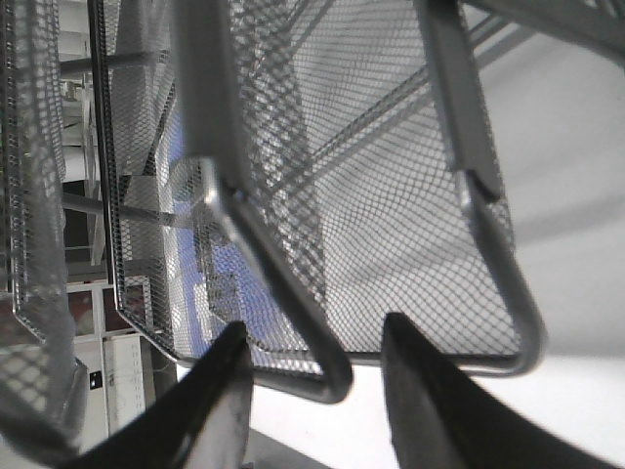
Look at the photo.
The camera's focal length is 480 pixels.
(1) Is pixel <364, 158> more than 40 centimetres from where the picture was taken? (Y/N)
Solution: N.
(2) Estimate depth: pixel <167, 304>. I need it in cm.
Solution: 32 centimetres.
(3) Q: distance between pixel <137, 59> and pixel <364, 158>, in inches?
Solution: 8 inches.
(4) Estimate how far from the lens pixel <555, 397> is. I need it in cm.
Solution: 18 centimetres.
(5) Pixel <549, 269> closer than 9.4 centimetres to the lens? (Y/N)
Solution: N.
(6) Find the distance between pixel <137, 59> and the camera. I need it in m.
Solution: 0.35 metres.
